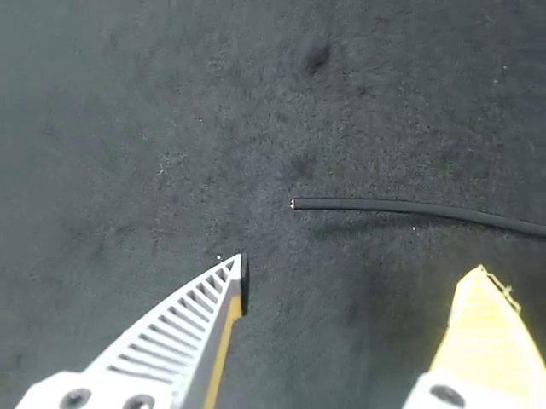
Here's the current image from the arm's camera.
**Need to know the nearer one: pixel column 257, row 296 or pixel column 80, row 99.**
pixel column 257, row 296

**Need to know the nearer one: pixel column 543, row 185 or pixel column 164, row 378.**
pixel column 164, row 378

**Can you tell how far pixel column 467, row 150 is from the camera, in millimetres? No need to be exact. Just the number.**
177

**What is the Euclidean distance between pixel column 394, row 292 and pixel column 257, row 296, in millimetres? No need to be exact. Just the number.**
62

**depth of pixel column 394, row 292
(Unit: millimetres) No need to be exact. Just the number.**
168

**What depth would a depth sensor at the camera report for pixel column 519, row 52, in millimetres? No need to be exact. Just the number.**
184

